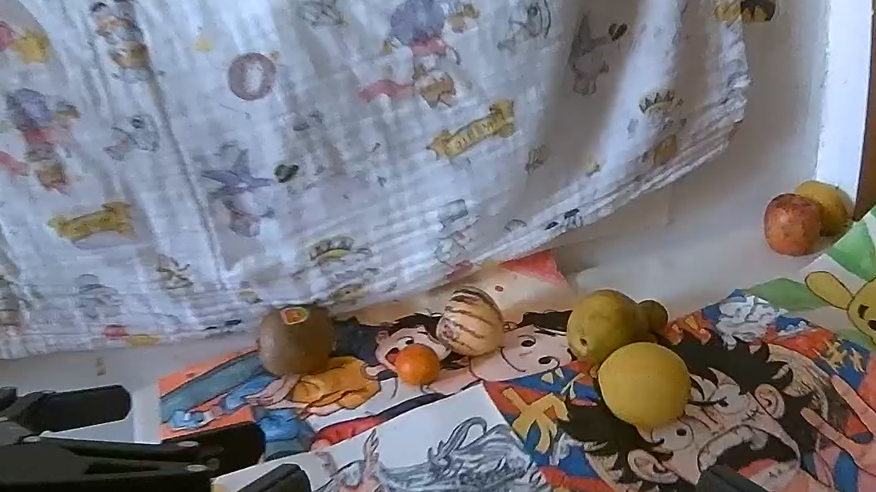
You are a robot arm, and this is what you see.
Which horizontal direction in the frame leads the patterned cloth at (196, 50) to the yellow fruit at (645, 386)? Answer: Right
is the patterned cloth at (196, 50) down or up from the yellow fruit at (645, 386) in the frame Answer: Up
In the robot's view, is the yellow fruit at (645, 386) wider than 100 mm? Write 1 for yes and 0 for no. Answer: 0
